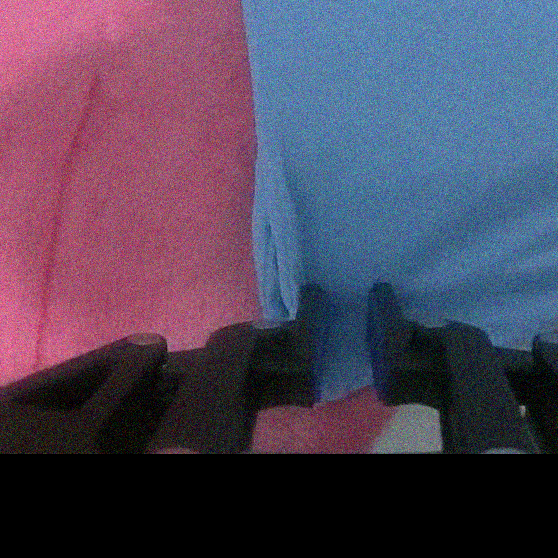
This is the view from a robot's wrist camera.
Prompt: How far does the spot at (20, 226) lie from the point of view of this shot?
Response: 162 mm

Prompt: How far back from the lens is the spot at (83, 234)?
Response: 160 mm

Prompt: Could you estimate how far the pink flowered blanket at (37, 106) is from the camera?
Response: 173 mm

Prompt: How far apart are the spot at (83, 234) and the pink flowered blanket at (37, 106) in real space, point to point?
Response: 50 mm

